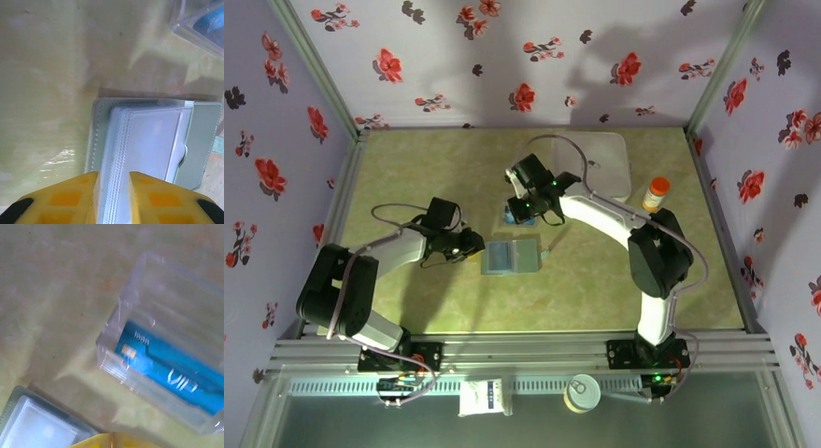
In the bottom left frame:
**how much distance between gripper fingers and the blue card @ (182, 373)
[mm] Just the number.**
84

